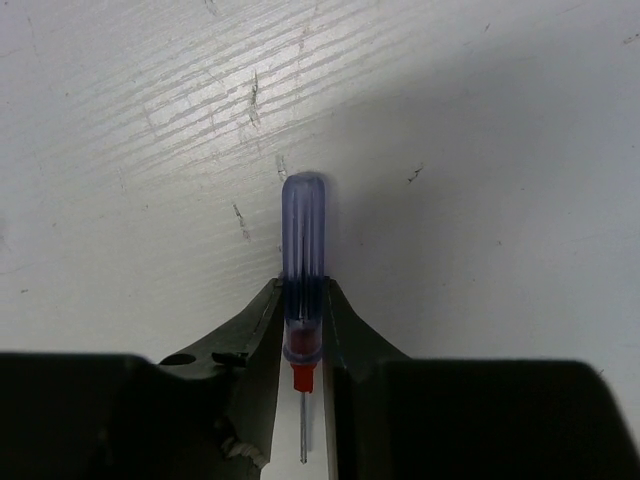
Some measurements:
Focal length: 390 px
> Estimate, in the real 3D scene, the distance from the spot at column 407, row 174 to the spot at column 371, row 233. Measure in metres.
Straight line: 0.024 meters.
> Estimate the distance that separates the spot at column 441, row 139 and the spot at column 550, row 39. Measure in metres.
Just about 0.043 meters.
> Determine whether the spot at column 454, row 136 is located at a distance greater than 0.2 meters from the camera. Write 1 for yes and 0 for no.
0
> Please report the distance between the lens and the spot at column 550, row 39. Measure in metres.
0.120 meters.
